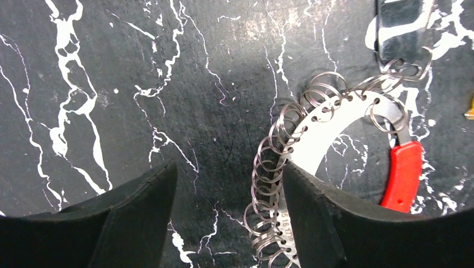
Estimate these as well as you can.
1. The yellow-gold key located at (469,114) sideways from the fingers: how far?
The TCP must translate sideways to align with the yellow-gold key located at (469,114), by 0.146 meters right.
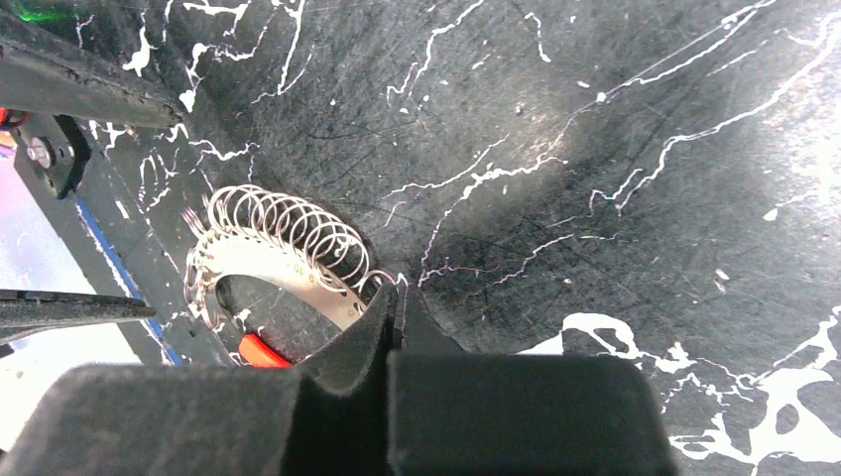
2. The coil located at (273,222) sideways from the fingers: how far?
The TCP must translate sideways to align with the coil located at (273,222), by 0.056 meters left.
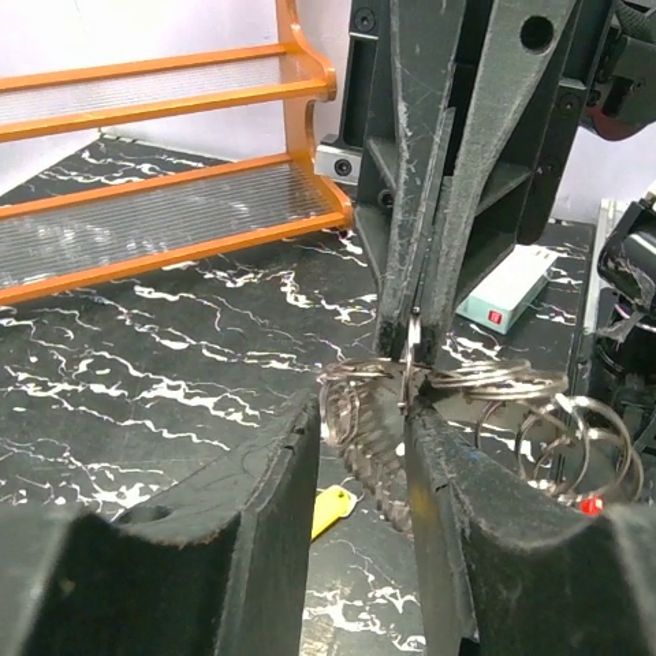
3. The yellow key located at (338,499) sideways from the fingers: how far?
The TCP must translate sideways to align with the yellow key located at (338,499), by 0.020 meters left.
